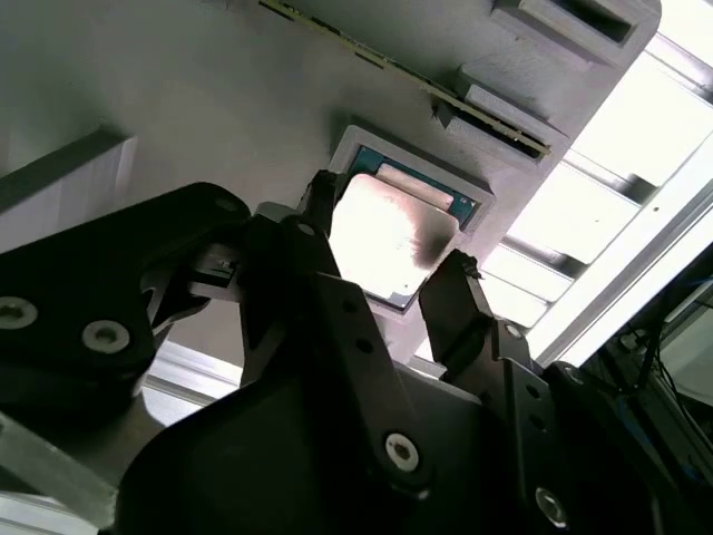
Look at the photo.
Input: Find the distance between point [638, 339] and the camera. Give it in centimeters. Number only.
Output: 118.2
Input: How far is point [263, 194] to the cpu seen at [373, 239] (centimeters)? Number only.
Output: 4.7
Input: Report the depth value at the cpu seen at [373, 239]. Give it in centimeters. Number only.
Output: 16.1
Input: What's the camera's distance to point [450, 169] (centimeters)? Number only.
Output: 15.5
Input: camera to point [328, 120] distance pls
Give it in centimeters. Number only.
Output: 15.5
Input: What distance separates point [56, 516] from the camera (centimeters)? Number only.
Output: 31.4
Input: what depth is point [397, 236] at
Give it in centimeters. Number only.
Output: 16.1
